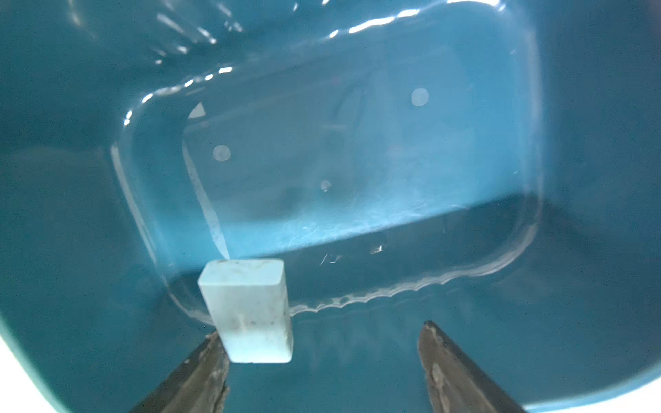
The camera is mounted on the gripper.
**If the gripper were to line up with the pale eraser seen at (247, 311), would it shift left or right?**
Left for the pale eraser seen at (247, 311).

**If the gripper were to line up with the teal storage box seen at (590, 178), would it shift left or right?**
Right for the teal storage box seen at (590, 178).

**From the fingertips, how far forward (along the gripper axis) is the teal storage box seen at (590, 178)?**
Looks like 0.033 m.

